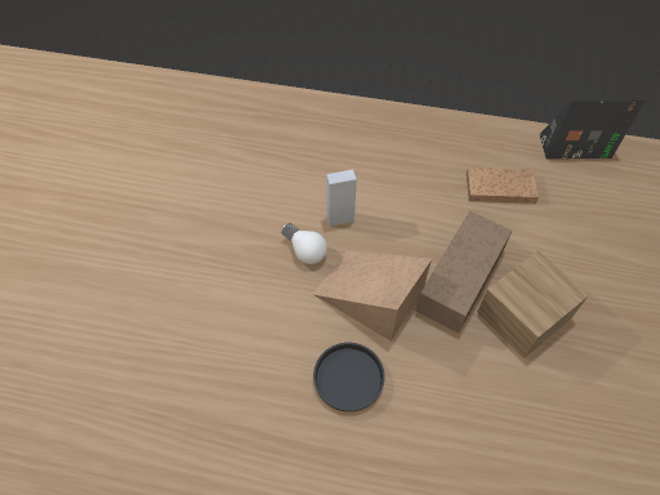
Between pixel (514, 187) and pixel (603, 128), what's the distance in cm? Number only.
12.6
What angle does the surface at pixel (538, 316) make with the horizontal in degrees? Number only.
0
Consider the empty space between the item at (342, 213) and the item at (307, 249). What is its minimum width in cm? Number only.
2.7
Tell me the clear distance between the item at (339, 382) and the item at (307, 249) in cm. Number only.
9.8
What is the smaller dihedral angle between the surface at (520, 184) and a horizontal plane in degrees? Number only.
0
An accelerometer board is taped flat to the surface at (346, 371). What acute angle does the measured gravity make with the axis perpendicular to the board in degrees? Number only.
0
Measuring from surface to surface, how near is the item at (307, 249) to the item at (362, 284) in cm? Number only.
1.6
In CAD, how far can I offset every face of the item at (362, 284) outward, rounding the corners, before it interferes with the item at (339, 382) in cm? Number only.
2.4
